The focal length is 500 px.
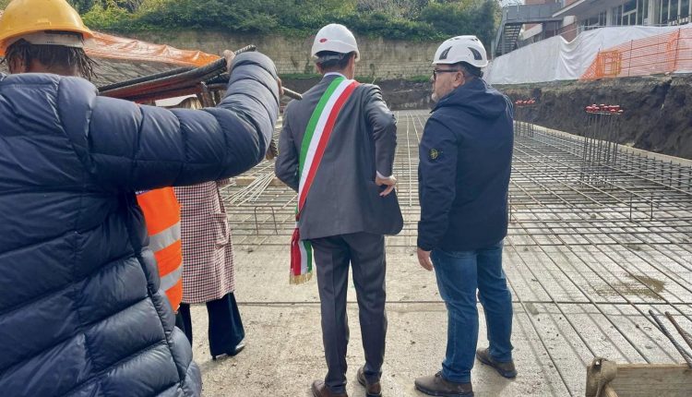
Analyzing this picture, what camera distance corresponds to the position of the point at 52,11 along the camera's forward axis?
132 centimetres

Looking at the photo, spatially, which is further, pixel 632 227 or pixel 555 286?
pixel 632 227

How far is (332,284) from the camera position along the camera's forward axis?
2514 mm

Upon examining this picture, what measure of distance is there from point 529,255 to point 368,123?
272 centimetres

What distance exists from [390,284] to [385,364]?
1140mm

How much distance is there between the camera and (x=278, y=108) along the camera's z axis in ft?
4.33

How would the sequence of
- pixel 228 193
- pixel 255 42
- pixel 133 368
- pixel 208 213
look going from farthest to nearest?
pixel 255 42 → pixel 228 193 → pixel 208 213 → pixel 133 368

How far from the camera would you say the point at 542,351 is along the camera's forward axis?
2.95 metres

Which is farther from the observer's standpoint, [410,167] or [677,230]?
[410,167]

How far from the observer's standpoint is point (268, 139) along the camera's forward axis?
4.02ft

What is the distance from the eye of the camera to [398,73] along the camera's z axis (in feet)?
116

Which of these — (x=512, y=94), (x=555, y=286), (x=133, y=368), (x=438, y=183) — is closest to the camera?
(x=133, y=368)

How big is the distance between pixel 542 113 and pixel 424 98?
16.1 metres

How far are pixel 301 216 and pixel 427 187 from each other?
639mm

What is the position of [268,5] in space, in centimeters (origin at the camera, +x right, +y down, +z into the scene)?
(-546, -1353, 3534)

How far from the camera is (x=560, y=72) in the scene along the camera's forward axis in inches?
681

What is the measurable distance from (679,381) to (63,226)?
2.11m

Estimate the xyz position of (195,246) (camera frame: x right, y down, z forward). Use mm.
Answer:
(-832, 262, 2785)

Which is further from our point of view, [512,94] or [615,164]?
[512,94]

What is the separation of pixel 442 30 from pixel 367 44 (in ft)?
20.8

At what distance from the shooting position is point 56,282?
1.02 meters

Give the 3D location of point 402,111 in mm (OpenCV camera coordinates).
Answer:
(3374, -5184, 30016)

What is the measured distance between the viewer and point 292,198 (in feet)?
22.3
